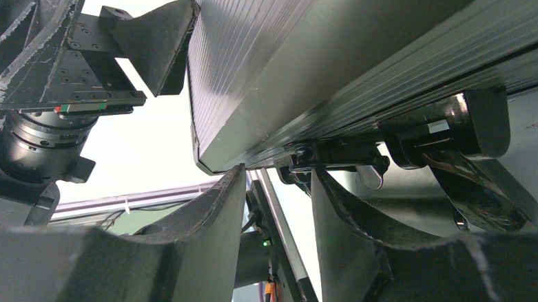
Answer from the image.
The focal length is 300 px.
Right now, the dark curved handle at [479, 177] is 3 inches from the gripper tips.
The lateral move that lines the hand up with the small black latch at [337, 156] is 1 inch right.
